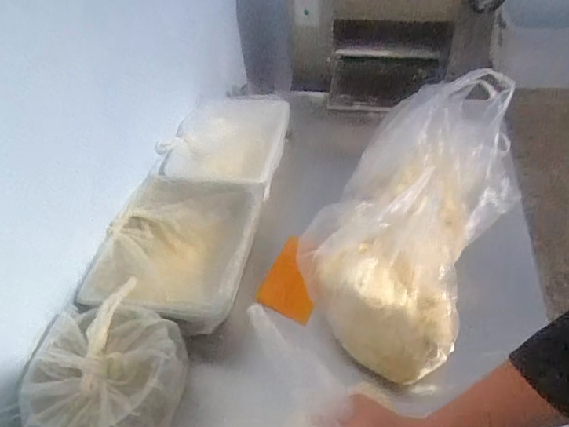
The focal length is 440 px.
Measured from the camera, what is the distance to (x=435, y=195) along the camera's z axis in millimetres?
744

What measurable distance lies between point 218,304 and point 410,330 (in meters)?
0.308

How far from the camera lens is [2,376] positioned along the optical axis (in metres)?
0.649

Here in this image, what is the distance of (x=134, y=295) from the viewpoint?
2.444 feet

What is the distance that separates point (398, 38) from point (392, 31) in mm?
47

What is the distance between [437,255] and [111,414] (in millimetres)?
531

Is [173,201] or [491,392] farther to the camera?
[173,201]

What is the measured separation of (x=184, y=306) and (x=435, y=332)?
39.9 cm

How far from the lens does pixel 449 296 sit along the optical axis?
0.632 m

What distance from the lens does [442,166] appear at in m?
0.743

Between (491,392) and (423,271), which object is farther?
(423,271)

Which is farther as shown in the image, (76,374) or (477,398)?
(76,374)

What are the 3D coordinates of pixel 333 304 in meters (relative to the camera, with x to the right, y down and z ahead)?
(0.077, 0.143, 0.698)

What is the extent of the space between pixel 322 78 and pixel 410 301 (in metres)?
0.927

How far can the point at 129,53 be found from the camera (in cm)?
108.0

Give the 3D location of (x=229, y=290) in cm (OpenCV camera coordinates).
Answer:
(-9.1, 12.9, 74.6)

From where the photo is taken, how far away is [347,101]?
1182 mm

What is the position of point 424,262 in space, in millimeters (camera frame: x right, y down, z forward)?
(223, 78, 694)

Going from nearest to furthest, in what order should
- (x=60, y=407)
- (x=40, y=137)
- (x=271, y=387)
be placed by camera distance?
(x=60, y=407), (x=271, y=387), (x=40, y=137)

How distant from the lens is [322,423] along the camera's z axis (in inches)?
19.30

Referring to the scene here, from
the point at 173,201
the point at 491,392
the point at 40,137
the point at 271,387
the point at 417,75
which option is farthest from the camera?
the point at 417,75

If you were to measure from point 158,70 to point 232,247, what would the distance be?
0.556 m

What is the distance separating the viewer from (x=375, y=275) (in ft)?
2.237
